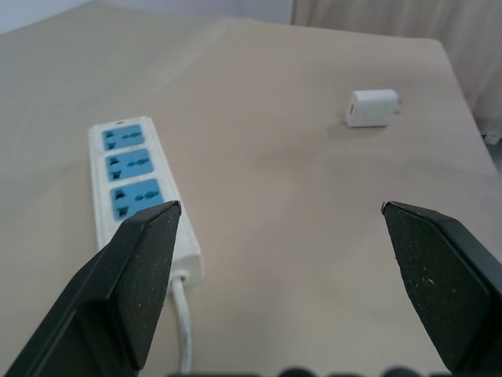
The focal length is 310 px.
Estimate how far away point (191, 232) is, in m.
0.196
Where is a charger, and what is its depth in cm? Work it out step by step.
Pixel: (372, 107)
Opposite edges: (347, 109), (398, 107)
Apparent span = sqrt((398 - 347)^2 + (109 - 107)^2) = 51 px
Real span: about 5.5 cm
Depth = focal length * real span / apparent span = 310 * 5.5 / 51 = 33.4 cm
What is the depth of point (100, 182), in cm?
22.1
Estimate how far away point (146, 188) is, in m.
0.215
